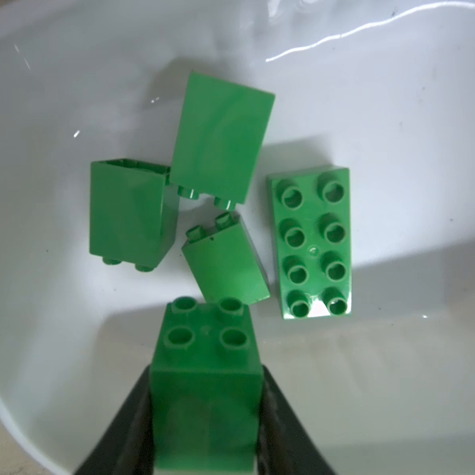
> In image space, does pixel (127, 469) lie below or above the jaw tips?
Pixel (127, 469) appears below the jaw tips in the 2D image.
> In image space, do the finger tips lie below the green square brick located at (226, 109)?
Yes.
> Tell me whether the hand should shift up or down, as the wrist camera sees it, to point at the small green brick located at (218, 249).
Up, in its own frame.
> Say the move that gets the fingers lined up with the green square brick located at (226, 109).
0.8 cm right and 8.1 cm up to line up with the green square brick located at (226, 109).
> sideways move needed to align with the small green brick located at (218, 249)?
For the small green brick located at (218, 249): 0.6 cm right.
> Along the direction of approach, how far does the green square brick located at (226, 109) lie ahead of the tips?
4.4 cm along the approach axis.
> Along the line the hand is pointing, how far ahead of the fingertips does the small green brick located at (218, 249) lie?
5.0 cm.
